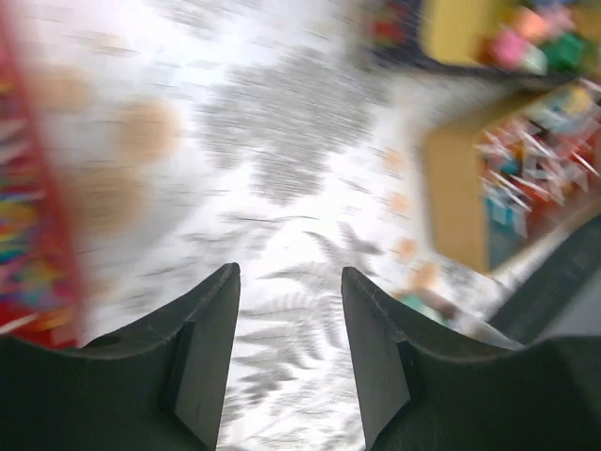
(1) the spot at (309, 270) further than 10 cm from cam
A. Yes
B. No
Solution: A
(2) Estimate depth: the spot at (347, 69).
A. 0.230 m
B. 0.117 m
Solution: A
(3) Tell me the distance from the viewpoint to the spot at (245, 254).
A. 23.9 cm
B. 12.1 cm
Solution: A
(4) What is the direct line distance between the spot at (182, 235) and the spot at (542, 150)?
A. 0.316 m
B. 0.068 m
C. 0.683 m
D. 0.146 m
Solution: A
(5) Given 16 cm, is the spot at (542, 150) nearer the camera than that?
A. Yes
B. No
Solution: B
